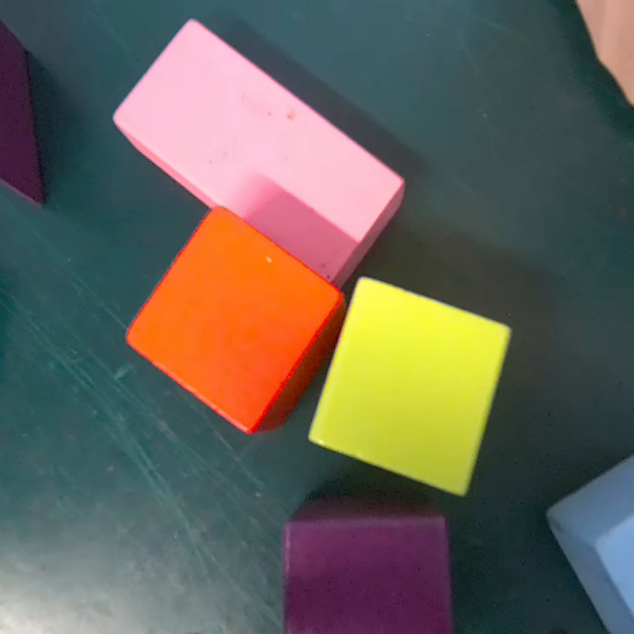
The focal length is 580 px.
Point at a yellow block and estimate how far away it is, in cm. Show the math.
Position in the image: (409, 387)
Edges: (332, 359), (488, 411)
Size in the image = √((488 - 332)² + (411 - 359)²) = 164 px
Actual size ≈ 3.0 cm
Distance from the camera = focal length × actual size / size in the image = 580 × 3.0 / 164 = 10.6 cm
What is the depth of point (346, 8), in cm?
14.6
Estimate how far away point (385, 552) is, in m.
0.102
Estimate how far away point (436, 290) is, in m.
0.136
